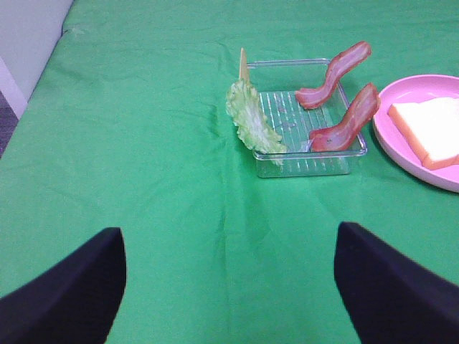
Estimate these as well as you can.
end effector to the lettuce at [257, 135] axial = 304 mm
the bread at [427, 123] camera distance = 473 mm
the orange crust at [431, 164] forward separation from the fingertips along the gripper's pointing direction = 304 mm
